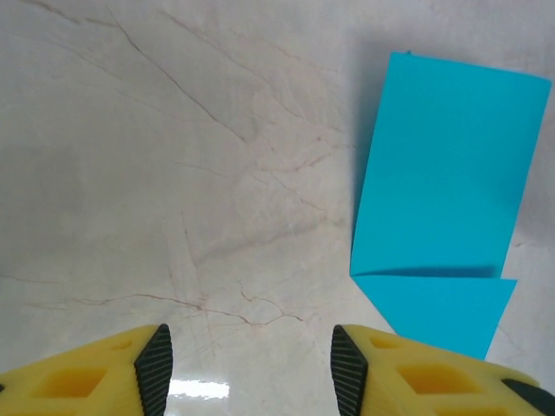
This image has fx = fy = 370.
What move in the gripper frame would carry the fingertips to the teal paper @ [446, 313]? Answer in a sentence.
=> The fingertips will meet the teal paper @ [446, 313] after a gripper-frame move of 10.8 centimeters right, 6.9 centimeters down and 8.5 centimeters forward.
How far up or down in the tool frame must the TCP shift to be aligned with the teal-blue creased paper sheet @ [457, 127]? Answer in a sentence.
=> For the arm to point straight at the teal-blue creased paper sheet @ [457, 127], its up/down shift in the gripper's own frame is 2.7 centimeters up.
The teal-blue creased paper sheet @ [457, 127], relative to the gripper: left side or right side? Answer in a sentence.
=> For alignment with the teal-blue creased paper sheet @ [457, 127], the direction of travel is right.
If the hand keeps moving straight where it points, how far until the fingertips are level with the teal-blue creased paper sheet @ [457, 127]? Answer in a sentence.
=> Moving straight along its axis, the tool tip reaches the level of the teal-blue creased paper sheet @ [457, 127] after 11.1 centimeters.
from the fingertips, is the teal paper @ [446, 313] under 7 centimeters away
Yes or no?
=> No
